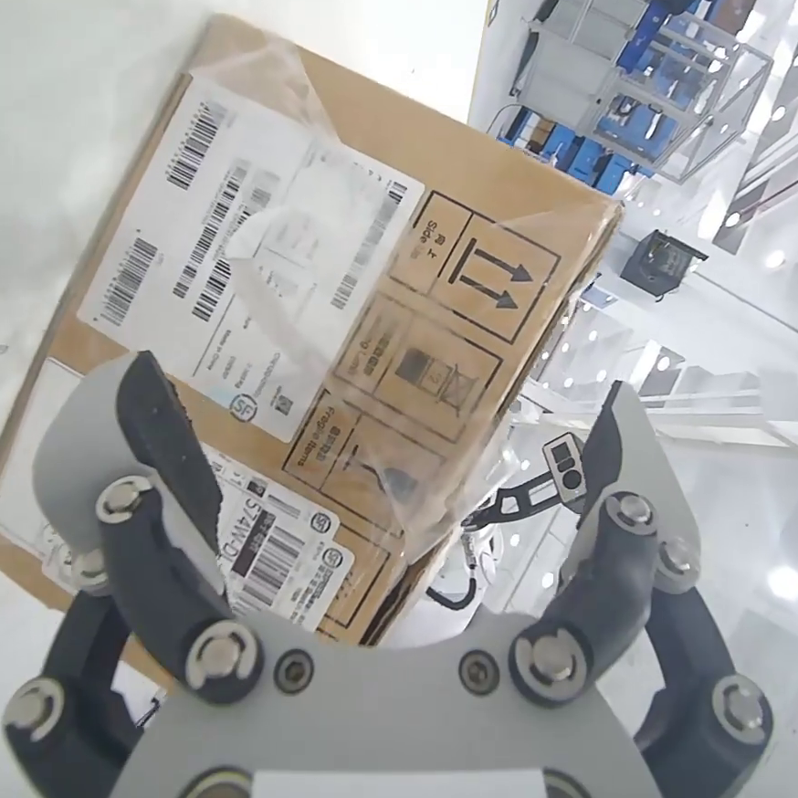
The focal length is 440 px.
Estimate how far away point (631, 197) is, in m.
4.89
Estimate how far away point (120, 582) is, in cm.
6.7
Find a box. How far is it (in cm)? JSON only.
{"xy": [348, 275], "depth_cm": 14.8}
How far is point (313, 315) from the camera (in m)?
0.15
